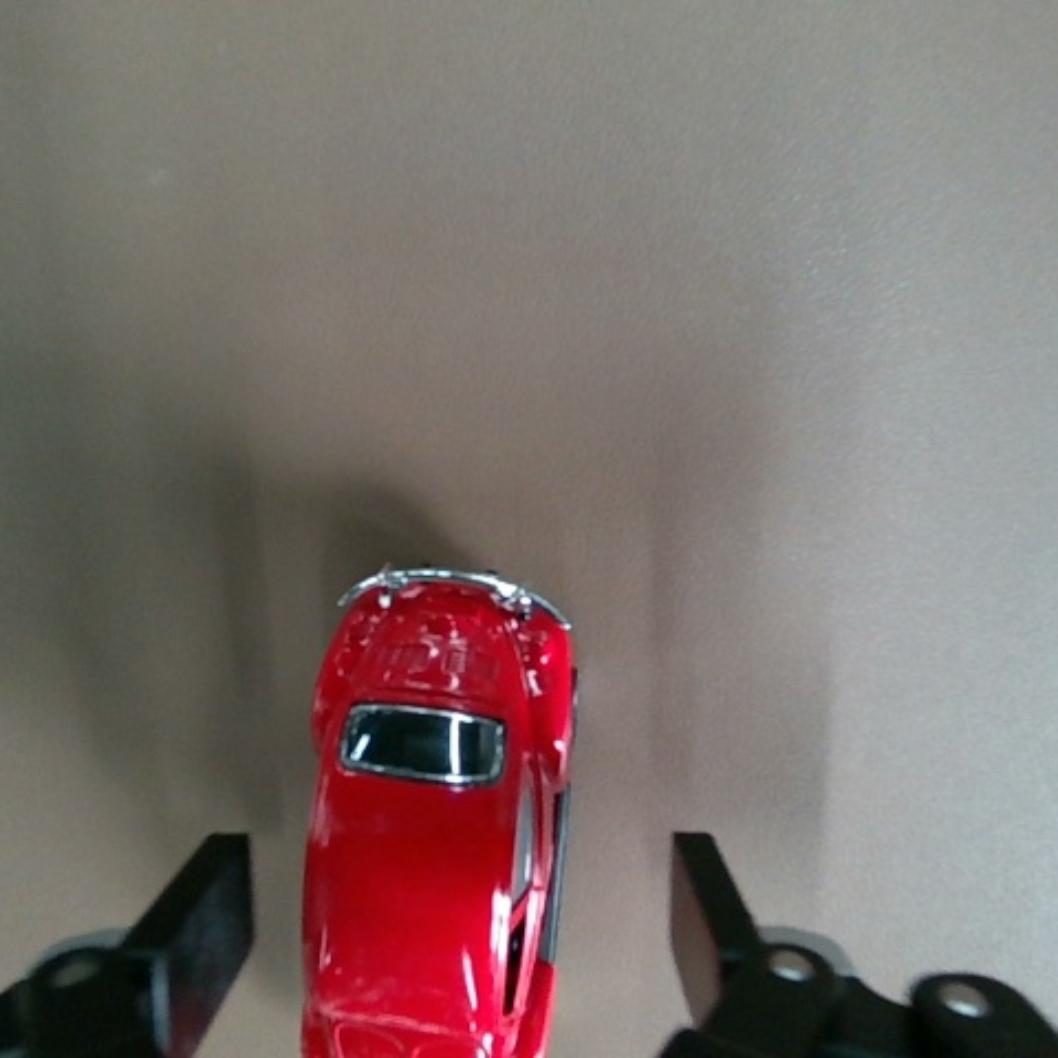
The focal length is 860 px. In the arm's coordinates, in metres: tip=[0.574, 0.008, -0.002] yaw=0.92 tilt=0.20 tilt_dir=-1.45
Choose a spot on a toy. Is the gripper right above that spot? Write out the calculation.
Toy: pixel (446, 688)
Going straight down, the gripper lands at: (460, 861)
Error right in the picture ≈ 0.005 m
Error up in the picture ≈ 0.046 m
Picture right, in the arm's axes = (cos(yaw), sin(yaw)) = (cos(0.92), sin(0.92)) = (0.606, 0.796)
Picture up, in the arm's axes = (-sin(yaw), cos(yaw)) = (-0.796, 0.606)
Move = error right * picture right + error up * picture up = 0.005 * (0.606, 0.796) + 0.046 * (-0.796, 0.606) = (-0.034, 0.032) m
Target = tip + move = (0.574, 0.008) + (-0.034, 0.032) = (0.540, 0.040) m
Distance to move = sqrt((-0.034)^2 + 0.032^2) = 0.047 m
Lined up (within 0.02 m)? 0.047 >= 0.02, so no
